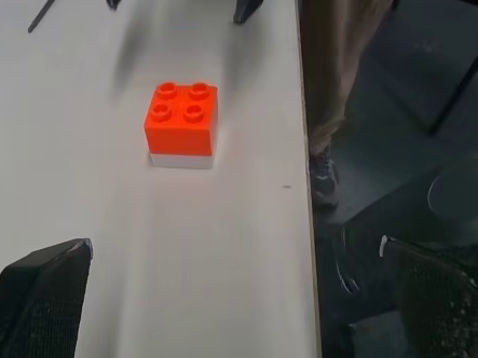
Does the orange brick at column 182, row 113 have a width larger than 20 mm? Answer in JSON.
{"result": true}

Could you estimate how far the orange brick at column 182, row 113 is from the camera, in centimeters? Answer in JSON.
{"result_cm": 19.5}

